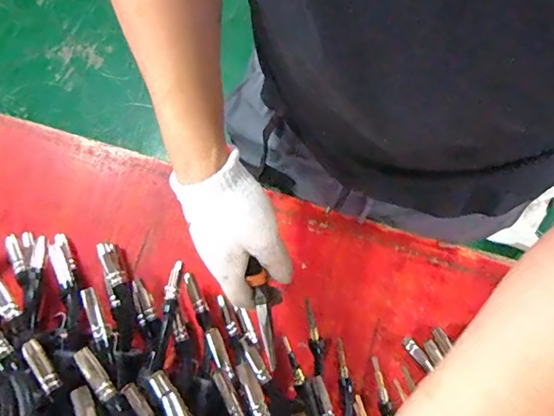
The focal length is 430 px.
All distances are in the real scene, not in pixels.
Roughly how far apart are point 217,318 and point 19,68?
1.394 meters

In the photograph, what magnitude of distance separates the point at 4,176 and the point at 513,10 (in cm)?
64.7

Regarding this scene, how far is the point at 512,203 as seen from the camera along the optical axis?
40.6 centimetres

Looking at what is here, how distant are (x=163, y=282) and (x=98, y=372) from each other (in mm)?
170

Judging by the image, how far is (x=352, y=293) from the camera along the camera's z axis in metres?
0.563

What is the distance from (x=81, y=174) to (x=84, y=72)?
3.452 feet

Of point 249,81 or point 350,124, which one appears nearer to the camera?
point 350,124

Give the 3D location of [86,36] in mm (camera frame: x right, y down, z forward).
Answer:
(-675, -605, 1522)

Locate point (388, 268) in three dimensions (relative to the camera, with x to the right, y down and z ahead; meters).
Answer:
(0.147, 0.080, 0.568)

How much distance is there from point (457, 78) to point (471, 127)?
41 millimetres

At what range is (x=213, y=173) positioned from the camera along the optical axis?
33.9cm

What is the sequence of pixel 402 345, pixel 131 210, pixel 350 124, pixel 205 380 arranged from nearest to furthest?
pixel 350 124, pixel 205 380, pixel 402 345, pixel 131 210

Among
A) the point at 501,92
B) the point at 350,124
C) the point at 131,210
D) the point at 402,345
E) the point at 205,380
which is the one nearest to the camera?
the point at 501,92

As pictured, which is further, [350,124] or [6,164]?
[6,164]

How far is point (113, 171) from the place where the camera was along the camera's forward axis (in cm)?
61.2

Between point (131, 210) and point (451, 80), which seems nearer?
point (451, 80)

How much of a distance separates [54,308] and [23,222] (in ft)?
0.464

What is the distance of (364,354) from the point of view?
1.767 feet

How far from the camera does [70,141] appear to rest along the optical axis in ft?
2.007

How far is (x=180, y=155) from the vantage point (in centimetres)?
34.1

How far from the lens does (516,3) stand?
0.284m

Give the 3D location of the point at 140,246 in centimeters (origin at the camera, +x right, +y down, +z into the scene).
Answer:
(-18.4, 5.2, 58.2)

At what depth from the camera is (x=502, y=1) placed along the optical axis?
0.945ft
